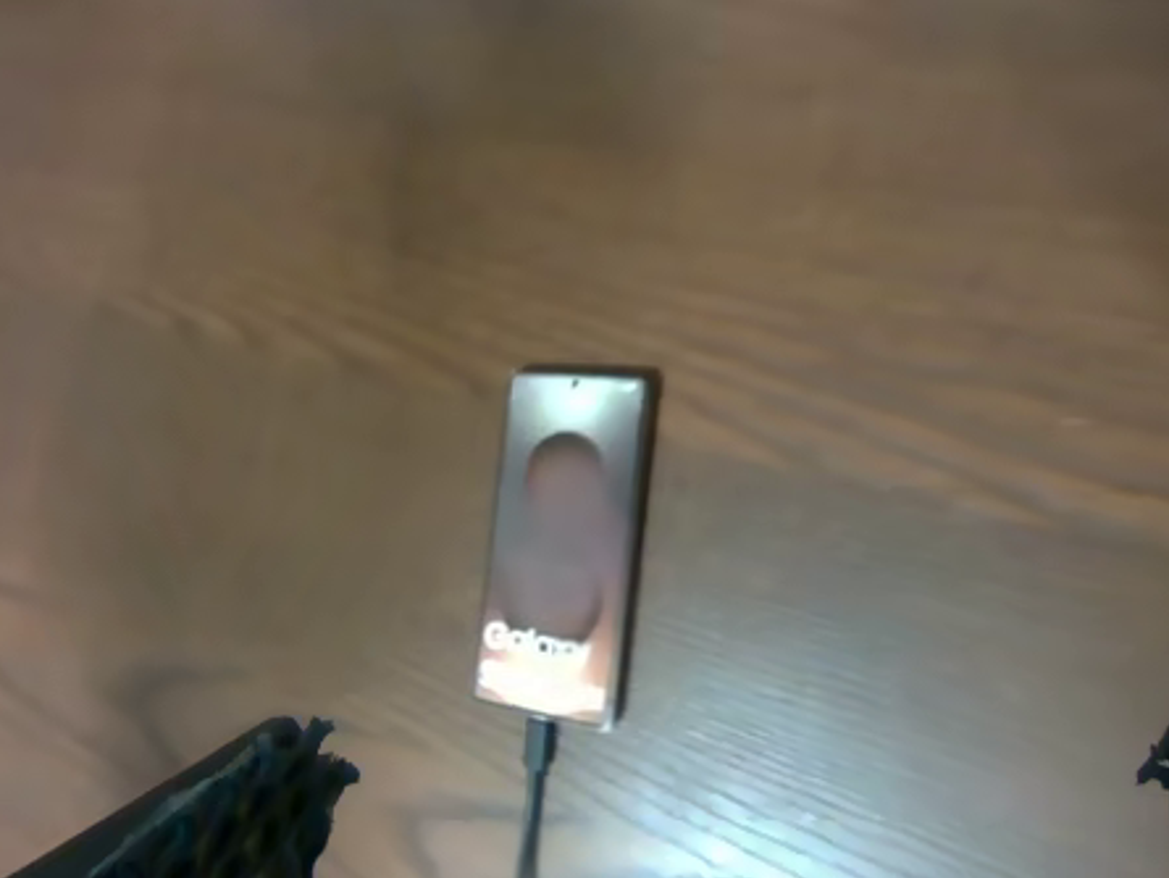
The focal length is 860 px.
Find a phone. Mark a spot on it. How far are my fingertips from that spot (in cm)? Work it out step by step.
Where the fingertips would meet: pixel (713, 761), depth ≈ 9.5 cm
Phone: pixel (579, 408), depth ≈ 40.8 cm
Ahead = object depth − fingertip depth = 40.8 − 9.5 = 31.3 cm
Right of the fingertips ≈ -6.5 cm
Down from the fingertips ≈ -5.4 cm
Total distance = √(ahead² + right² + down²) = √(31.3² + (-6.5)² + (-5.4)²) = 32.4 cm
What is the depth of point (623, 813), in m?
0.391
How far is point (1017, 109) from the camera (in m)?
0.369
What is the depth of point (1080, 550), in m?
0.342
